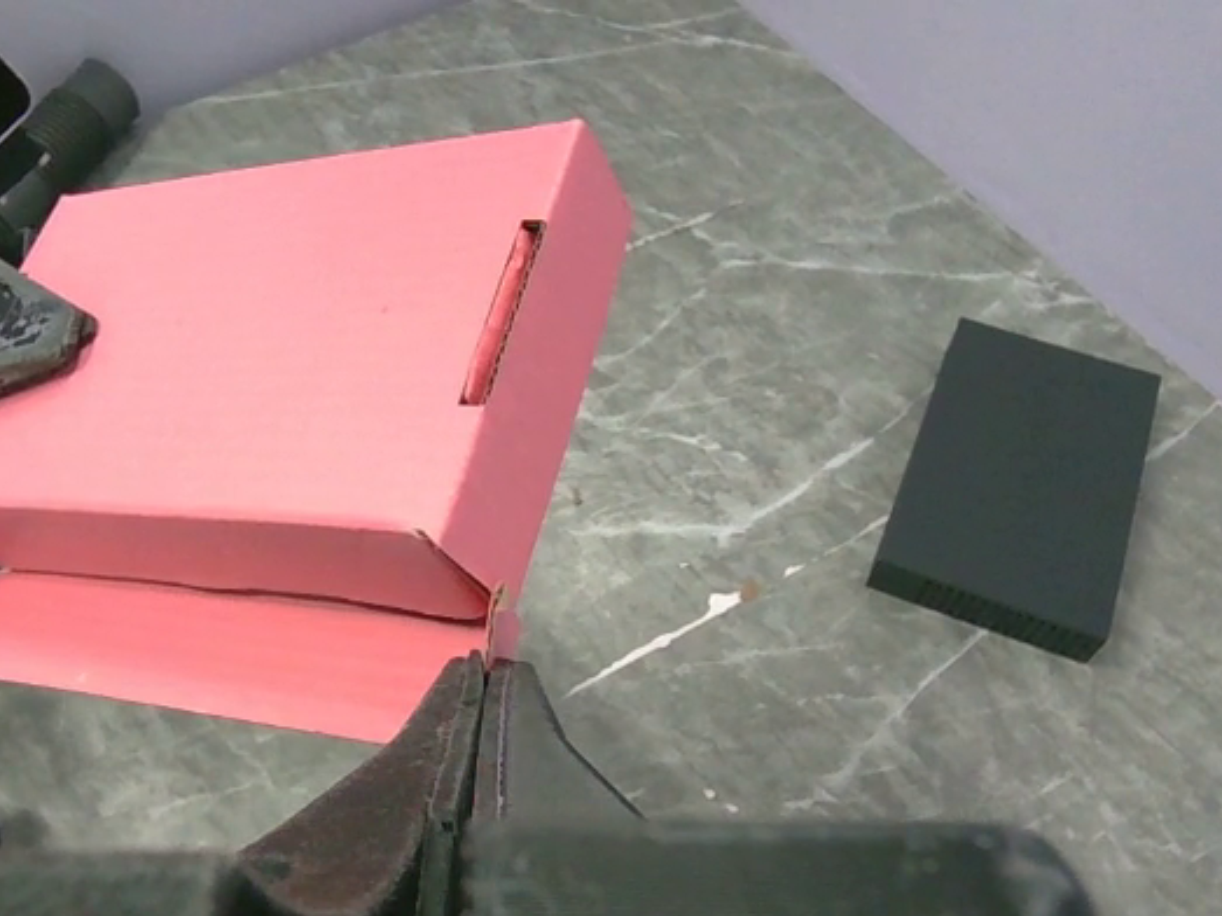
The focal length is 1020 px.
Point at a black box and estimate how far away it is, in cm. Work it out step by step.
Position in the image: (1019, 480)
Edge pixels: (913, 450), (1132, 523)
Apparent span = sqrt((1132 - 913)^2 + (523 - 450)^2) = 231 px
Actual span: about 10.1 cm
Depth = focal length * actual span / apparent span = 1020 * 10.1 / 231 = 44.6 cm
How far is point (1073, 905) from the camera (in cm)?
3.3
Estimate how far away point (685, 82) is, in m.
0.672
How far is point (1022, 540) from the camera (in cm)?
45.3
